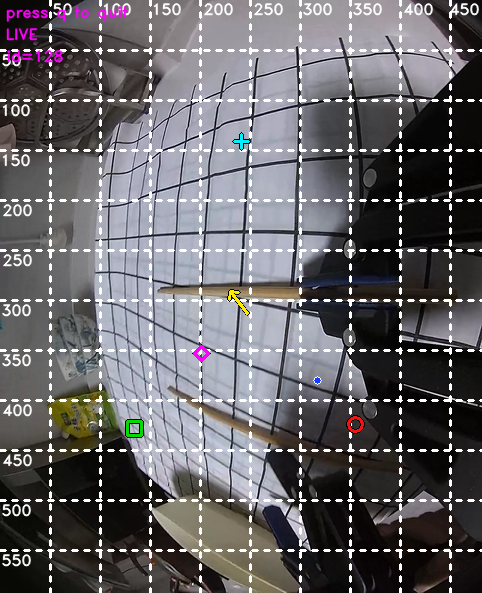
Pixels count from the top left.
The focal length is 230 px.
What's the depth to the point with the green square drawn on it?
About 13.1 in
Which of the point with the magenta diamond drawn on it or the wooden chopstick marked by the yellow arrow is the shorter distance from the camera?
The wooden chopstick marked by the yellow arrow
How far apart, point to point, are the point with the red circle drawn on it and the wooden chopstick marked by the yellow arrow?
About 4.9 in
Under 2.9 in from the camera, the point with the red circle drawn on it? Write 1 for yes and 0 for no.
0
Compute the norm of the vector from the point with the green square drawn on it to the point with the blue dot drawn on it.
About 15.2 in
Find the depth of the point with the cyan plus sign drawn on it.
About 5.6 in
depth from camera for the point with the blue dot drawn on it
About 5.2 in
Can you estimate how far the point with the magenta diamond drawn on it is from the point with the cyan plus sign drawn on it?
About 7.0 in
